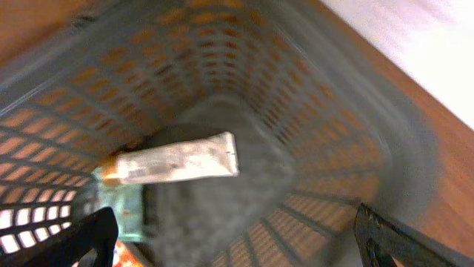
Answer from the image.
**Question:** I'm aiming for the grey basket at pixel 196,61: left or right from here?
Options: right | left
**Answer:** left

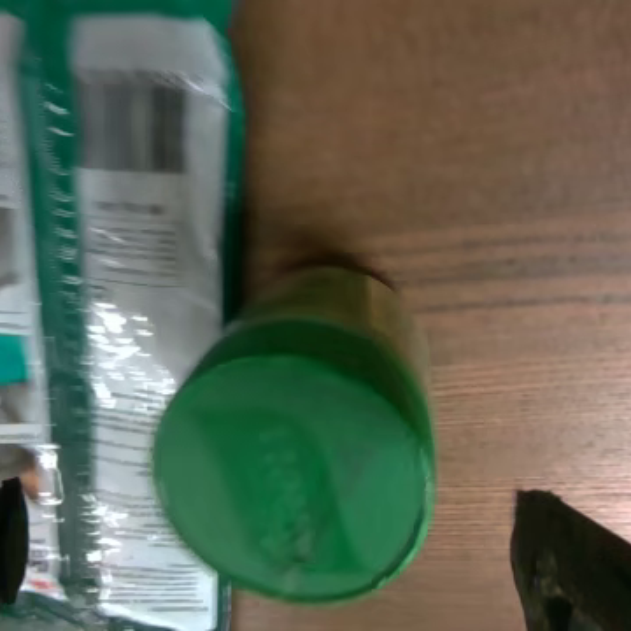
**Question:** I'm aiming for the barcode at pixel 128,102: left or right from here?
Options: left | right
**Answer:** left

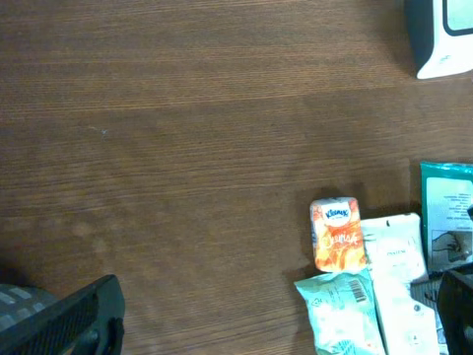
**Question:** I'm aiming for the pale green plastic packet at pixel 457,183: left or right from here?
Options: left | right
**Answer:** right

